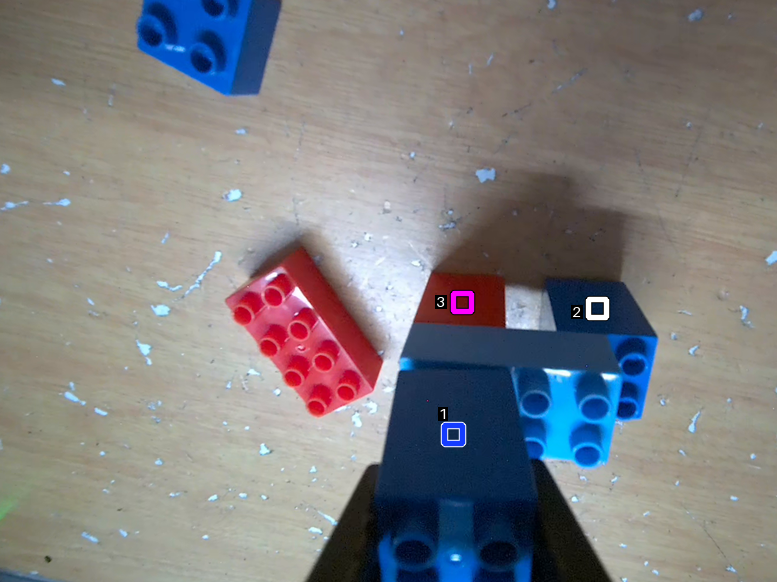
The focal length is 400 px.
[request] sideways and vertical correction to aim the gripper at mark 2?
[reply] About 5.6 centimetres to the right and 0.9 centimetres up.
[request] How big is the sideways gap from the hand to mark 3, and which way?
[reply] 0.7 centimetres to the right, roughly.
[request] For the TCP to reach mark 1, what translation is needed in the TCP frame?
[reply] 0.2 centimetres to the right, 2.0 centimetres up and 0.4 centimetres back from the fingertips.
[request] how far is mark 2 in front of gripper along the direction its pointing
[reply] Looks like 5.9 centimetres.
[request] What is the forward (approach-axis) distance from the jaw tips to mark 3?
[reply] That'd be 6.2 centimetres.
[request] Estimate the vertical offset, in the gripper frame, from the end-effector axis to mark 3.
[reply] Roughly 0.9 centimetres up.
